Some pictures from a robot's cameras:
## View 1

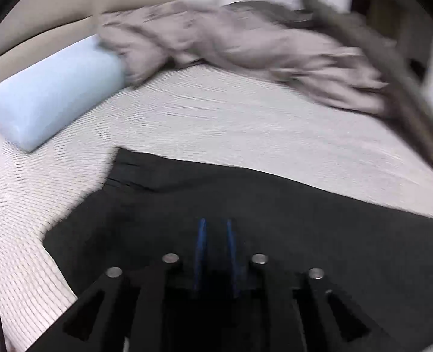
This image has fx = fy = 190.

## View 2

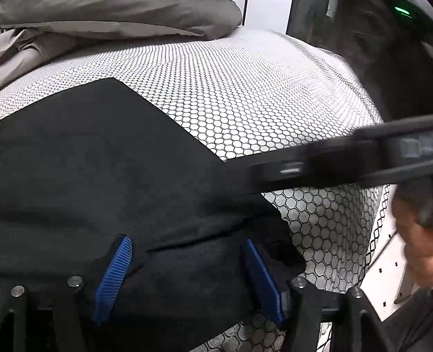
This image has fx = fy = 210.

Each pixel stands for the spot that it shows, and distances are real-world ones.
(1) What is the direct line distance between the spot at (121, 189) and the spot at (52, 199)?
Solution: around 0.061 metres
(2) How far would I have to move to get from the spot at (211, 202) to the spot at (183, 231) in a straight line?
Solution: around 0.031 metres
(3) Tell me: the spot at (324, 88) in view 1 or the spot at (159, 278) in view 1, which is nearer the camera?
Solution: the spot at (159, 278) in view 1
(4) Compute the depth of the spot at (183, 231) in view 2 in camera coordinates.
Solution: around 0.136 metres
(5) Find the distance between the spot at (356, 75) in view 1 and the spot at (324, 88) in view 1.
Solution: around 0.152 metres
